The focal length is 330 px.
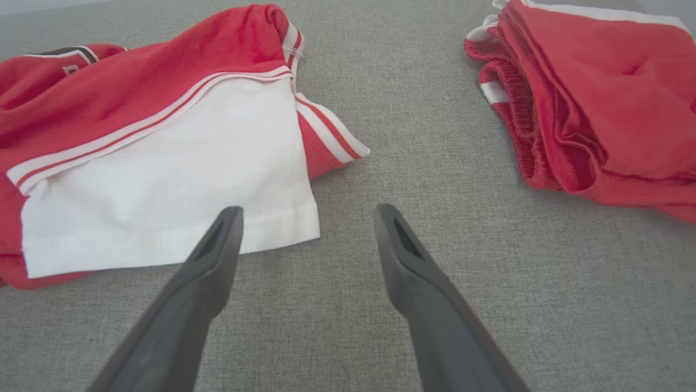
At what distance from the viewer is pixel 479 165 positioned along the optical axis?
0.21 m

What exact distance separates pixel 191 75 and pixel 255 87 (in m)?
0.04

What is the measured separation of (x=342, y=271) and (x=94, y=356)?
130 millimetres

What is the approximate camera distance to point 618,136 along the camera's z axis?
0.17 metres

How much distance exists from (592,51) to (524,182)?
98 millimetres

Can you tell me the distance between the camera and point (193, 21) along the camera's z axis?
0.938 feet

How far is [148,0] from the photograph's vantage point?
31.8 cm

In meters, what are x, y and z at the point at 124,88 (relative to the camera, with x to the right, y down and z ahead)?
(-0.123, -0.059, 0.171)

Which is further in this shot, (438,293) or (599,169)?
(599,169)

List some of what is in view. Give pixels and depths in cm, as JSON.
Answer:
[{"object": "bare grey bench", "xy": [415, 106], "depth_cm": 22.8}, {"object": "red garment", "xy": [110, 92], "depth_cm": 16.7}]

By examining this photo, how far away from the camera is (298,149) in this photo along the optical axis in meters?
0.16

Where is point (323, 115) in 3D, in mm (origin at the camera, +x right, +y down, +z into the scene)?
(-13, -42, 170)

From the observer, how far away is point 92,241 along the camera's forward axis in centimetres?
13.7

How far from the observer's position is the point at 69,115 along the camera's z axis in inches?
6.30

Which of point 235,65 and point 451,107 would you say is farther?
point 451,107

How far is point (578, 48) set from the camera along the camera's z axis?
213mm

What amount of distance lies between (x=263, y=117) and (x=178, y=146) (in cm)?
4.6

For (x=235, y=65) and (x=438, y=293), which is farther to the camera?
(x=235, y=65)
